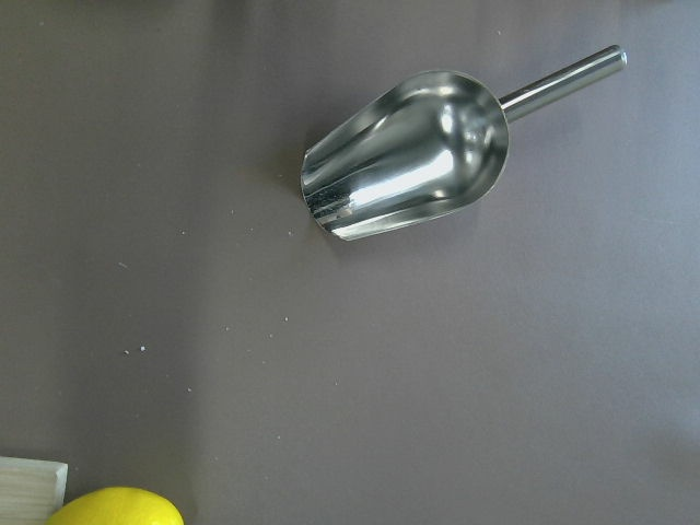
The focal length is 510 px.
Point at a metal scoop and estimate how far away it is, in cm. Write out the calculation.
Pixel: (423, 152)
Edge pixels: (428, 73), (497, 176)
Span in the image = sqrt((497 - 428)^2 + (176 - 73)^2) = 124 px
Actual span: about 8.6 cm
Distance = focal length * actual span / span in the image = 510 * 8.6 / 124 = 35.4 cm
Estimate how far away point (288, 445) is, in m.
0.372
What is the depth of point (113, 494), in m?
0.329
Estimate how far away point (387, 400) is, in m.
0.382
